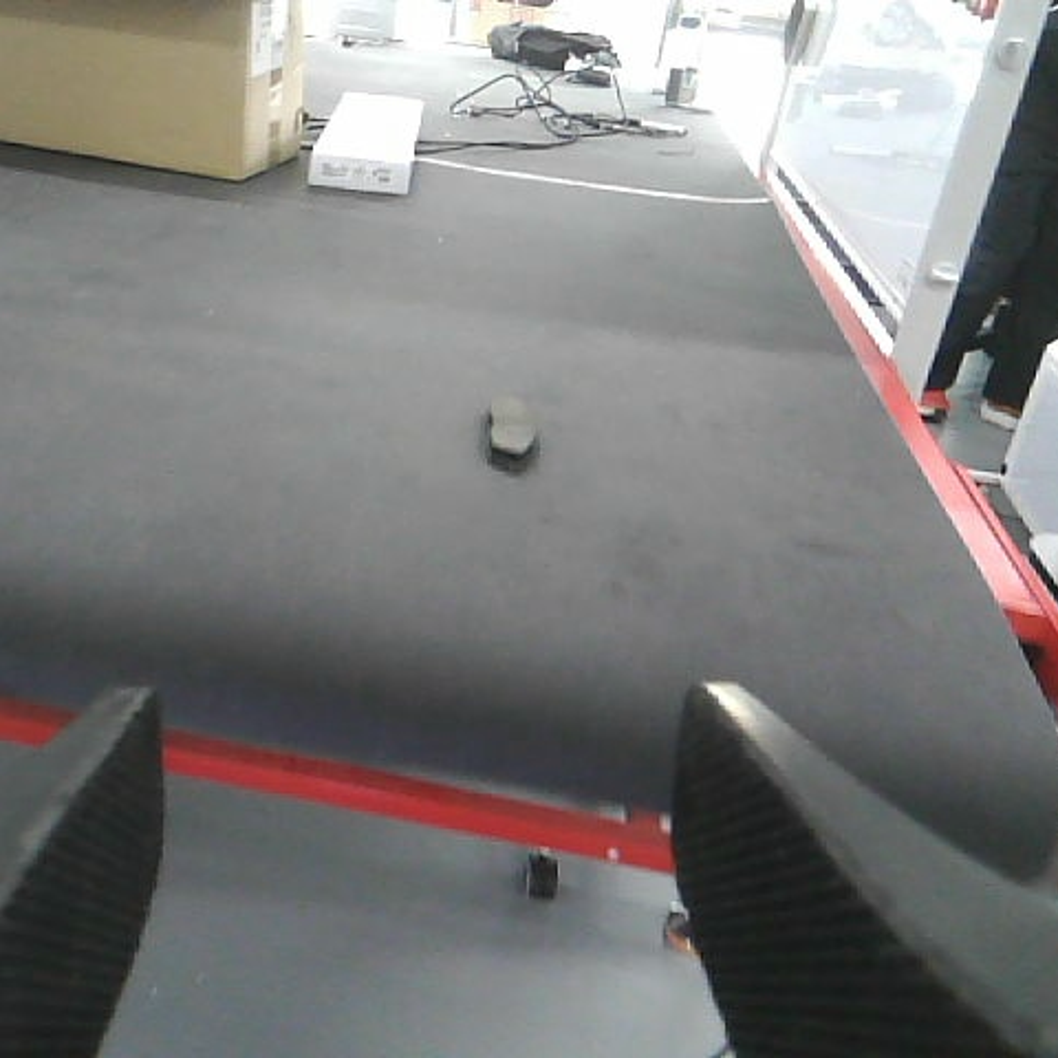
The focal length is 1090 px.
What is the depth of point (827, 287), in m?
1.311
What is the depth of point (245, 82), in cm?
142.2
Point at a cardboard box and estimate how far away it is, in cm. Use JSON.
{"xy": [188, 87], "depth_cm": 143.5}
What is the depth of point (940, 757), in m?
0.574
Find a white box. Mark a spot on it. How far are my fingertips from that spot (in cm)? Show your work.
Where the fingertips would meet: at (421, 765), depth: about 12.0 cm
White box: at (364, 153), depth: about 152.6 cm
Forward = object depth - fingertip depth = 152.6 - 12.0 = 140.6 cm
Right of the fingertips: about -7.8 cm
Down from the fingertips: about -50.6 cm
Total distance = sqrt(forward^2 + right^2 + down^2) = sqrt(140.6^2 + (-7.8)^2 + (-50.6)^2) = 149.6 cm
